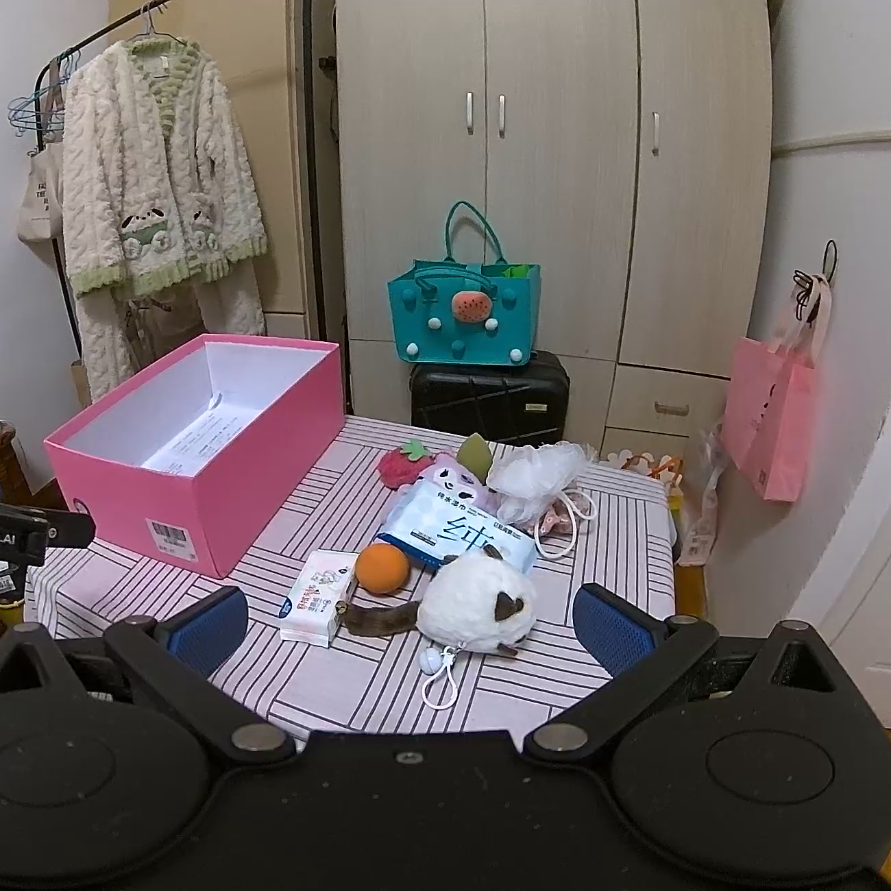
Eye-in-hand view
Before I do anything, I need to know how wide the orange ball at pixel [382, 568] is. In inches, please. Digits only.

1.7

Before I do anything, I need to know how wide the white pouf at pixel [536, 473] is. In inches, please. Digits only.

2.2

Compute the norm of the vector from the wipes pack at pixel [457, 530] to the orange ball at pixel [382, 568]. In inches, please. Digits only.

2.9

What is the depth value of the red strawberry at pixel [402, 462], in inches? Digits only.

19.8

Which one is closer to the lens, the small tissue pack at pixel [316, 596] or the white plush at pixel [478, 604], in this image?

white plush

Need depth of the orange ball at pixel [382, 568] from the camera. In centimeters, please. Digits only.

39.4

